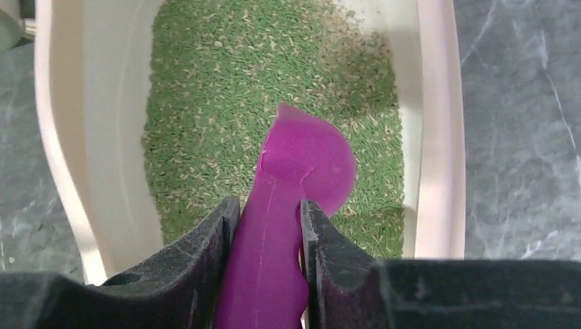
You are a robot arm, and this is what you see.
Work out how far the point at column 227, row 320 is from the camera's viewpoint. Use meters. 0.093 metres
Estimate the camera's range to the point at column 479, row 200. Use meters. 0.338 metres
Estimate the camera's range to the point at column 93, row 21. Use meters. 0.308 metres
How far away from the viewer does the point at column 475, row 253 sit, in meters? 0.339 metres
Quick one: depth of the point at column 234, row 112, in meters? 0.358 metres
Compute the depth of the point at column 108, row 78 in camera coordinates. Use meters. 0.330 metres
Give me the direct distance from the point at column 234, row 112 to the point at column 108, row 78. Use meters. 0.111 metres
